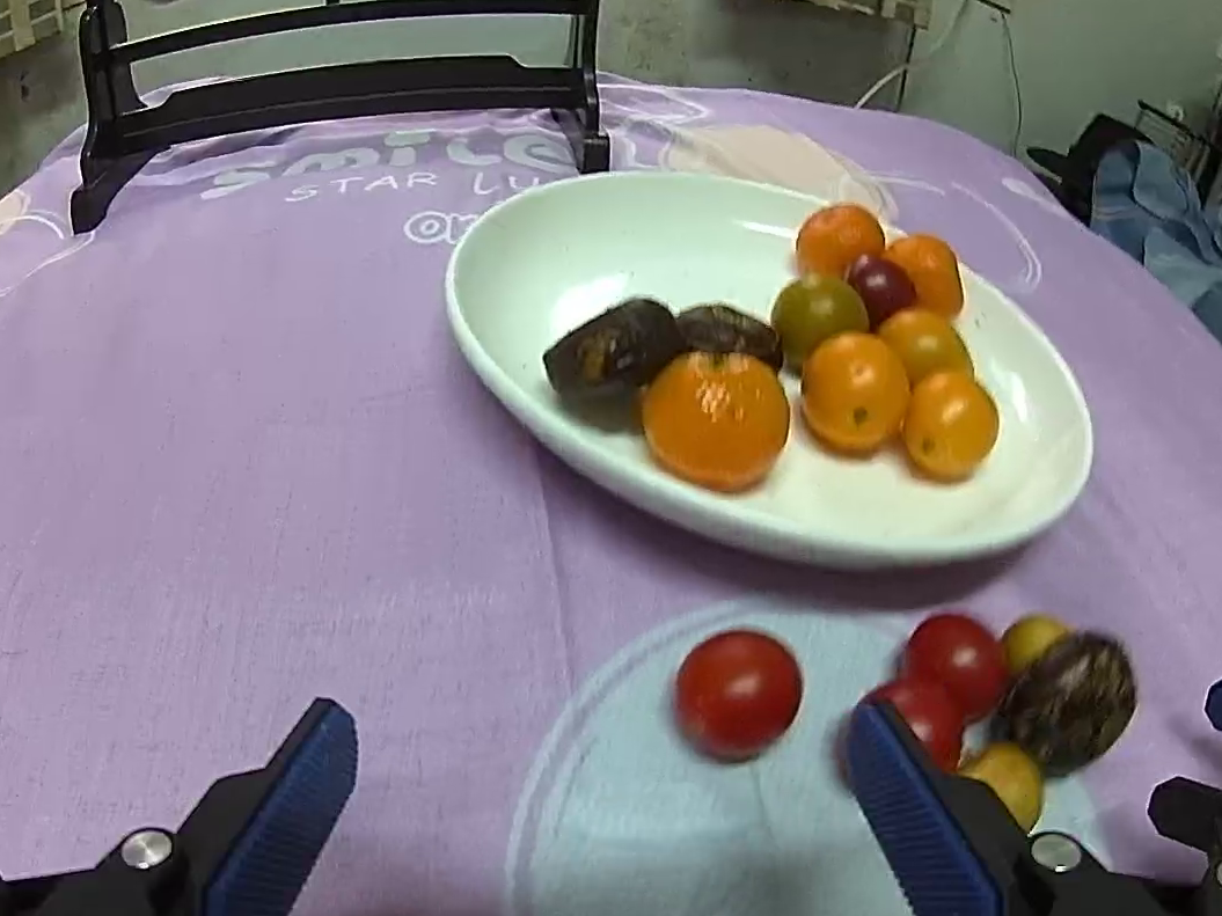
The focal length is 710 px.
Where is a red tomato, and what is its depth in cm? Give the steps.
Position in the image: (737, 684)
Opposite edges: (738, 630), (738, 759)
Apparent size = 759 - 630 = 129 px
True size ≈ 3.0 cm
Depth = focal length * true size / apparent size = 710 * 3.0 / 129 = 16.5 cm
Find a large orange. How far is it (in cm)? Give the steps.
Position in the image: (717, 412)
Opposite edges: (642, 418), (789, 425)
Apparent size = sqrt((789 - 642)^2 + (425 - 418)^2) = 147 px
True size ≈ 4.3 cm
Depth = focal length * true size / apparent size = 710 * 4.3 / 147 = 20.8 cm
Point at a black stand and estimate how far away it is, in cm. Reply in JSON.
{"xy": [125, 136], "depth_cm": 37.0}
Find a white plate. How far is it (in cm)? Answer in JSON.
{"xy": [556, 256], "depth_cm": 29.3}
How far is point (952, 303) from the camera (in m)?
0.283
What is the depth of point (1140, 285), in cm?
40.2
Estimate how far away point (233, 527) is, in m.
0.192
